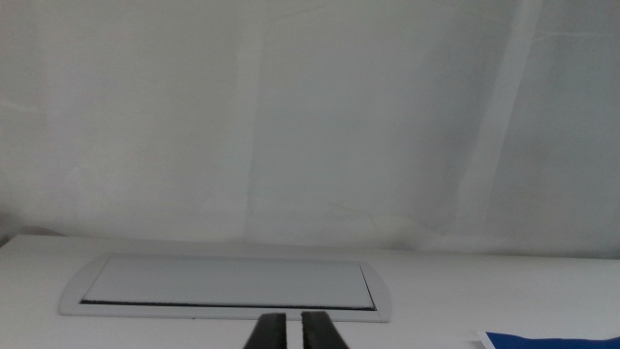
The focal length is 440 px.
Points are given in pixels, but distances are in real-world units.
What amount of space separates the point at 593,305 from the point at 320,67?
41.8cm

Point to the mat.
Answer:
(568, 340)

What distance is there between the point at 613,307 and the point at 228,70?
1.712 ft

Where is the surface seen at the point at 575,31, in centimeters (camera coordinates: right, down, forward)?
(32.0, -17.2, 52.8)

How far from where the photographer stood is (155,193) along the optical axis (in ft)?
1.848

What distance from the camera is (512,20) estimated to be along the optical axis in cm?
51.8

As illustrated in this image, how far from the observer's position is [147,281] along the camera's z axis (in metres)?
0.483

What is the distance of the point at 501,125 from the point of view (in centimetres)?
56.1

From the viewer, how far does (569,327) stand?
1.532ft

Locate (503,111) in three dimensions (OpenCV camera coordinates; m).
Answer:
(0.243, -0.080, 0.554)

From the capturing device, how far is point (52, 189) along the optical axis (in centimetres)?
55.8

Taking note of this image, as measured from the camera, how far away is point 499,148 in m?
0.572

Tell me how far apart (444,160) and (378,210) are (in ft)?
0.356

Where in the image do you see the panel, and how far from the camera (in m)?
[228,287], 0.486 m

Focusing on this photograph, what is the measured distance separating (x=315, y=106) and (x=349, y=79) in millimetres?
51

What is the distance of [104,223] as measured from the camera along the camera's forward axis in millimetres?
577
